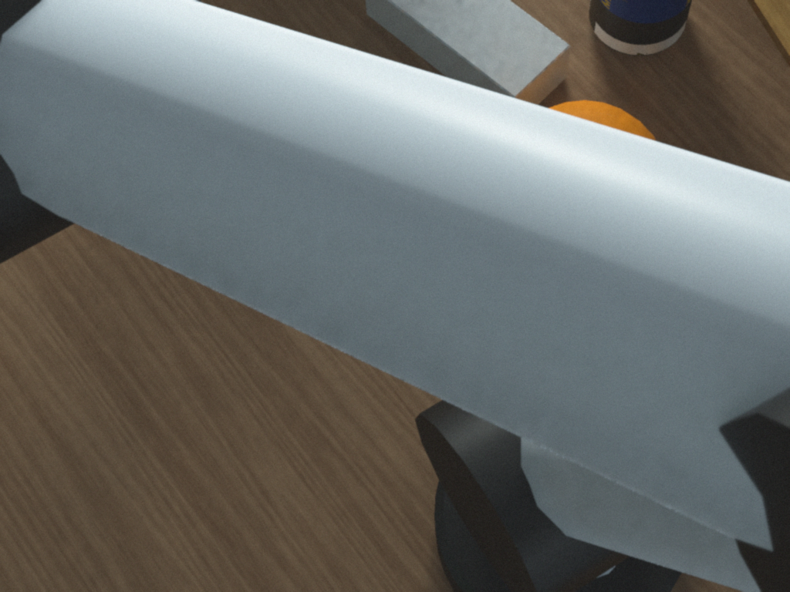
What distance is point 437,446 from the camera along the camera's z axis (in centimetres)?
52.4

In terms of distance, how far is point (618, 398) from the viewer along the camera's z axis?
250 mm

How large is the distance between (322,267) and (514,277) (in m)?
0.049

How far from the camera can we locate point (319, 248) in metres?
0.292

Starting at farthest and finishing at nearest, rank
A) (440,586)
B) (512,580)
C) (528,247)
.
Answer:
(440,586)
(512,580)
(528,247)

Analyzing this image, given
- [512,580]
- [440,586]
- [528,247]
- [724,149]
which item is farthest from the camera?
[724,149]

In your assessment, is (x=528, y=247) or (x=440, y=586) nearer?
(x=528, y=247)

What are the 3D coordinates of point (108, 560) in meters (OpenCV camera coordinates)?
(-0.135, 0.125, 0.651)

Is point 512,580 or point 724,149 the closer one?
point 512,580

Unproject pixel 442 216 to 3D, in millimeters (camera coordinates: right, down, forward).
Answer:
(9, -16, 273)

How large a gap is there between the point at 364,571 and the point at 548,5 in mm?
329

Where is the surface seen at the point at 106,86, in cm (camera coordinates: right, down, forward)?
(-6.9, -5.0, 33.3)

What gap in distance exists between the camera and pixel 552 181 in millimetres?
266

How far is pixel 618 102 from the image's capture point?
2.425ft

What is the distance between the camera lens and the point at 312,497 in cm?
65.9

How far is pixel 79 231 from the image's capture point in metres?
0.722

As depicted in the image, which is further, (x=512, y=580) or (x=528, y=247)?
(x=512, y=580)

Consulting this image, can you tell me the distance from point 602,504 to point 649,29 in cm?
38.4

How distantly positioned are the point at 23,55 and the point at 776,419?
223 mm

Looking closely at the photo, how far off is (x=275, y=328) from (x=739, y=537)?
459mm

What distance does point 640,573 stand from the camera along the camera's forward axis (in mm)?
603

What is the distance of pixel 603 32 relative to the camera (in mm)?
742

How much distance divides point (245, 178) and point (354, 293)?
38 millimetres
